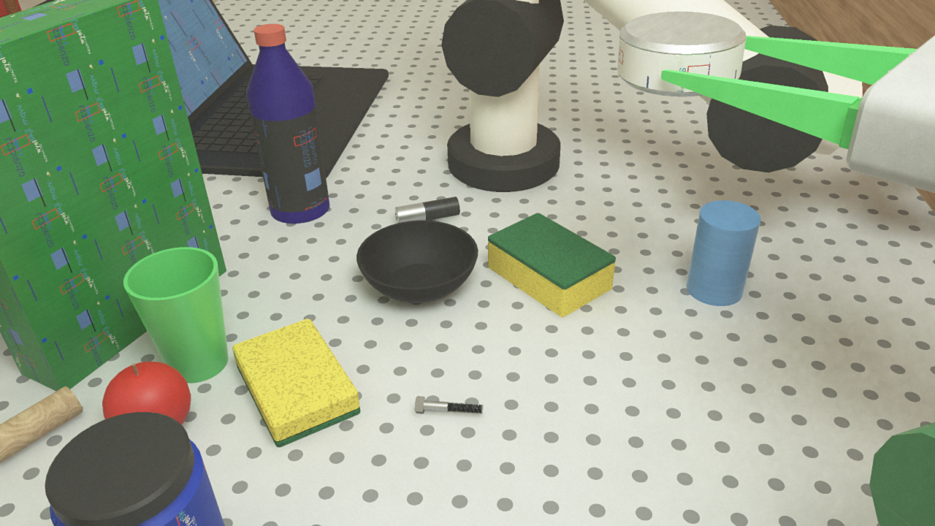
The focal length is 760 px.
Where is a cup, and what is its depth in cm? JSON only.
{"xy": [184, 315], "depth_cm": 59.2}
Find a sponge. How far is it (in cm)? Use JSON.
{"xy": [551, 264], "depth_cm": 70.5}
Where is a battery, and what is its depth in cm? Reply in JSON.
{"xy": [428, 210], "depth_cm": 83.1}
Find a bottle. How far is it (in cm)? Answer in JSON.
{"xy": [286, 131], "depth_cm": 78.2}
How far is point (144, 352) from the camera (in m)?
0.675
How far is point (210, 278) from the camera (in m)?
0.597
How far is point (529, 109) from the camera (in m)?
0.872
